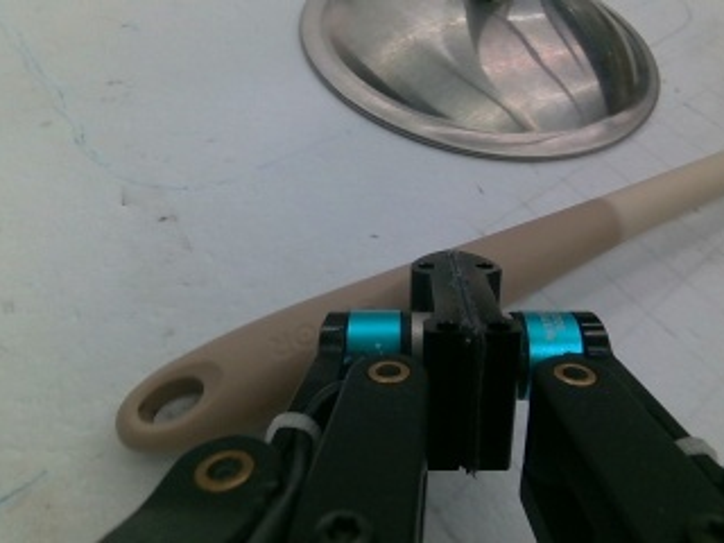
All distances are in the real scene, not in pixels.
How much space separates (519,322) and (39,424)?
100 mm

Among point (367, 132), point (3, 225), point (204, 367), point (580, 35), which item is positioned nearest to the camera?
point (204, 367)

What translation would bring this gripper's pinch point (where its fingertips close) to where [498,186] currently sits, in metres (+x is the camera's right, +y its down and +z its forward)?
(0.024, -0.034, 0.041)

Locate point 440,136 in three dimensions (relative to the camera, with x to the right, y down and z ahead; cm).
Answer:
(2.6, -4.5, 16.2)

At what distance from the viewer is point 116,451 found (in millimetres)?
104

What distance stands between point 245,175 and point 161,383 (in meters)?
0.07

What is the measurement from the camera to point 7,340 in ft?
0.39

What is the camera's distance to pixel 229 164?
0.501ft

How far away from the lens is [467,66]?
0.592ft

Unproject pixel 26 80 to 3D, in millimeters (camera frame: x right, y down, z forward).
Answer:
(-110, -63, 170)

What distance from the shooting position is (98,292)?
125mm

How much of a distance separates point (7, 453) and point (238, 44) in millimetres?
151

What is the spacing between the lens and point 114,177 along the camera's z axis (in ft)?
0.48

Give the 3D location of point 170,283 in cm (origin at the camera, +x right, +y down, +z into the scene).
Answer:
(-4.8, 0.3, 12.8)

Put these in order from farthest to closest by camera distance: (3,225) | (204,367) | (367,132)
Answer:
(367,132) → (3,225) → (204,367)

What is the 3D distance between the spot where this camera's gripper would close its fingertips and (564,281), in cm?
4.3

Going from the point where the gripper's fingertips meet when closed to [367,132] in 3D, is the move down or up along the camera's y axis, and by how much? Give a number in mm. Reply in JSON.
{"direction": "up", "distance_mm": 54}

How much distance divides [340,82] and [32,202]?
0.330 ft

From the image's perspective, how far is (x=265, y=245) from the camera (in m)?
0.14

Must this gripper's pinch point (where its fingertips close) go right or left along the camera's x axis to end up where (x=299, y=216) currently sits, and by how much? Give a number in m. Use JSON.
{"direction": "left", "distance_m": 0.037}

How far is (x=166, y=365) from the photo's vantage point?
111 mm

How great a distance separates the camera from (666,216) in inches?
5.46

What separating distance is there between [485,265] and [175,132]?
0.378 feet

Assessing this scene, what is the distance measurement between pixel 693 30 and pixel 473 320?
0.24m

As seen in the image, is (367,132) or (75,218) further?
(367,132)

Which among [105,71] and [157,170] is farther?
[105,71]

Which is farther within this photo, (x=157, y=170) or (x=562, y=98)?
(x=562, y=98)
